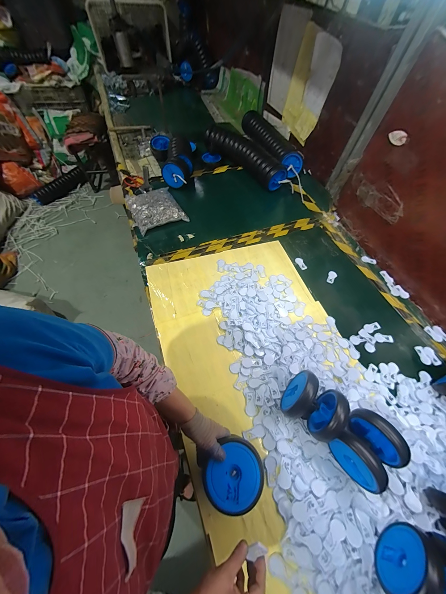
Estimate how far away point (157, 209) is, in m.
0.981
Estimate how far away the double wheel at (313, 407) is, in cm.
56.1
